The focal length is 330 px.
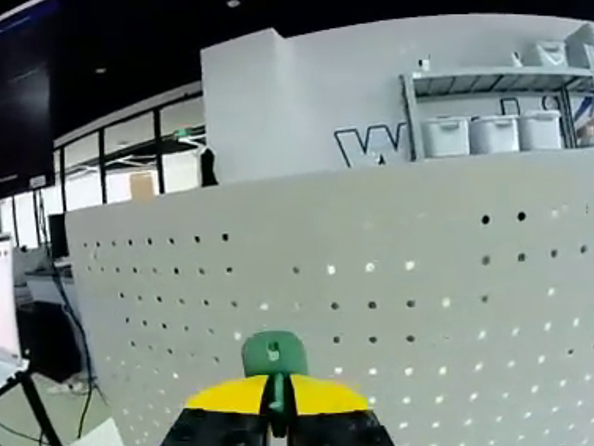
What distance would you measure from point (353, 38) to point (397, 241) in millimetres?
2782

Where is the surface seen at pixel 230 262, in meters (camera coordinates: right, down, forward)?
(-0.049, 0.029, 0.242)

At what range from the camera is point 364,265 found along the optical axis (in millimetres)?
212

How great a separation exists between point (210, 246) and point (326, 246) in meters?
0.090

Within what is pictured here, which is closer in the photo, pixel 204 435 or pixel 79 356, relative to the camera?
pixel 204 435

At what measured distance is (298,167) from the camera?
2.652 meters

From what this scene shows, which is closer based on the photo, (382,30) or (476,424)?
(476,424)

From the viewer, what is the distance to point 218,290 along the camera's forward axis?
0.249 m

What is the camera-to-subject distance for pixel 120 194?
4.074m

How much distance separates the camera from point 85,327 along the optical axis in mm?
317

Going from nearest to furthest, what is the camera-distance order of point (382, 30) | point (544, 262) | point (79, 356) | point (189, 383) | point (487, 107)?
1. point (544, 262)
2. point (189, 383)
3. point (79, 356)
4. point (487, 107)
5. point (382, 30)

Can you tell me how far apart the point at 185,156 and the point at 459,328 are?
387.0 cm

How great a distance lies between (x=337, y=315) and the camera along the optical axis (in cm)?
22.1

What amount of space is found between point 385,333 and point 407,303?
26mm

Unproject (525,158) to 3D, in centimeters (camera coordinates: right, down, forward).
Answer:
(14.4, -4.0, 17.1)

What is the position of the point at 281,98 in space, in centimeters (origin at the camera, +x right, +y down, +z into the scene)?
(-11.7, -100.6, 256.5)

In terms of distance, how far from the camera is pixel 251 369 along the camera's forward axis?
4.63 inches

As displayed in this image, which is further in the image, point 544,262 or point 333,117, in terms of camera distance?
point 333,117

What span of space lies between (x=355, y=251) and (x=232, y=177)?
2.629 metres

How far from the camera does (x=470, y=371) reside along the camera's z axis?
0.195 metres

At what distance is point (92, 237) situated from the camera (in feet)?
0.963

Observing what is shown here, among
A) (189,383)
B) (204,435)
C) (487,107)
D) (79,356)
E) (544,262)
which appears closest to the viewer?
(204,435)

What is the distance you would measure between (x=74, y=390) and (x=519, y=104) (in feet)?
13.252
